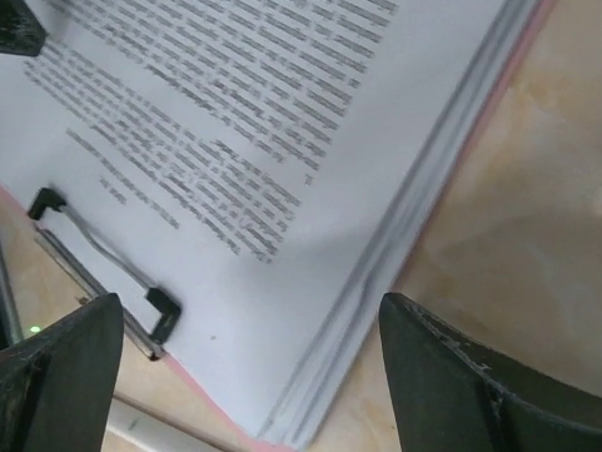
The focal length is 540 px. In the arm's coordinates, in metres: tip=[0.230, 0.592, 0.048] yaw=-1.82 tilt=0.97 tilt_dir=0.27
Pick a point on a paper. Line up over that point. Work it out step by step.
Paper: pixel (223, 108)
Going straight down, the gripper lands at: (301, 288)
Gap right in the image ≈ -0.031 m
Gap up in the image ≈ 0.059 m
Image right, in the arm's axes = (cos(yaw), sin(yaw)) = (cos(-1.82), sin(-1.82)) = (-0.247, -0.969)
Image up, in the arm's axes = (-sin(yaw), cos(yaw)) = (0.969, -0.247)
Move = gap right · image right + gap up · image up = -0.031 · (-0.247, -0.969) + 0.059 · (0.969, -0.247) = (0.065, 0.015) m
New position = tip + move = (0.230, 0.592) + (0.065, 0.015) = (0.295, 0.607) m
Distance to move = √(0.065² + 0.015²) = 0.067 m
Lined up already (within 0.02 m)? 0.067 ≥ 0.02, so no
